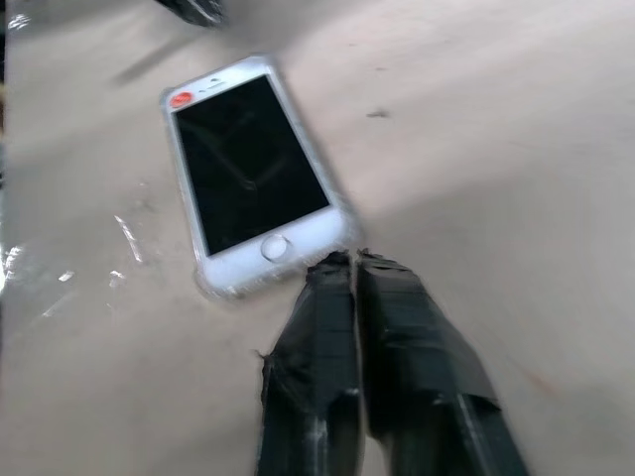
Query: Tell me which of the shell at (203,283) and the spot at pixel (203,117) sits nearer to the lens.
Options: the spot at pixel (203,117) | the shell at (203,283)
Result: the shell at (203,283)
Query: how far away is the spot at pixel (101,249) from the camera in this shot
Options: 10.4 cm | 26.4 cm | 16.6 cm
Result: 16.6 cm
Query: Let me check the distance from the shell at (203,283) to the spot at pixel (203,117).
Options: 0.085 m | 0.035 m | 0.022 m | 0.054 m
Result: 0.085 m
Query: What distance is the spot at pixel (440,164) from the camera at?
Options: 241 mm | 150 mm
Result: 150 mm
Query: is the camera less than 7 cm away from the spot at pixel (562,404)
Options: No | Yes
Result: No
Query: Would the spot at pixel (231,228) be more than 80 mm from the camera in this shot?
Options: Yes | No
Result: Yes
